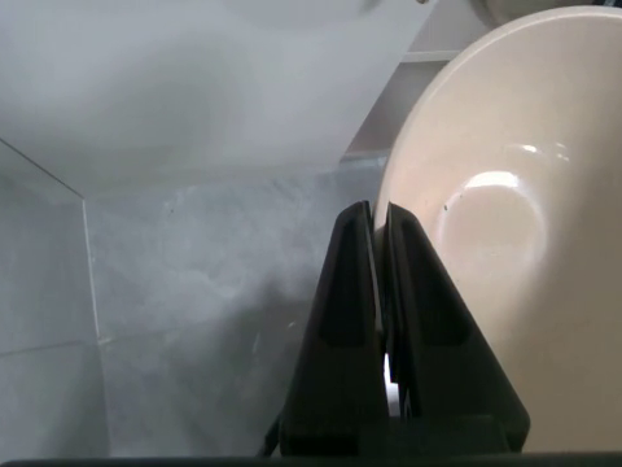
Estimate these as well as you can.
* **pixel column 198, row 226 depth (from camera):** 30.9 in
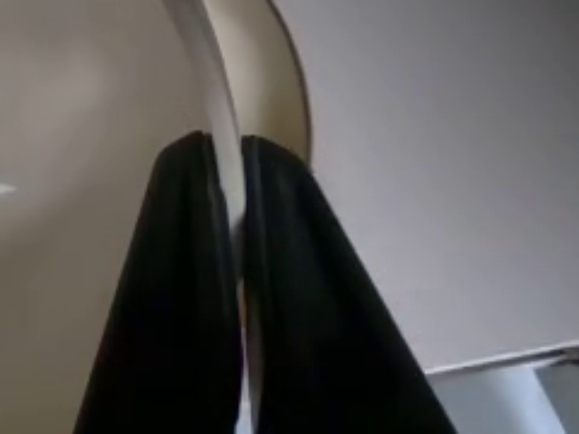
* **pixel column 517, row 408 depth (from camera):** 23.7 in
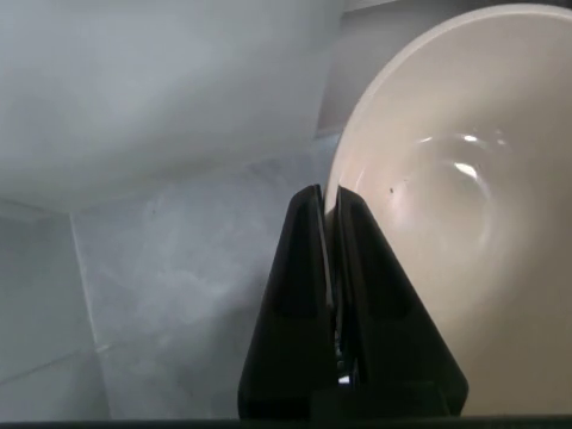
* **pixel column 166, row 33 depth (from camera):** 10.6 in
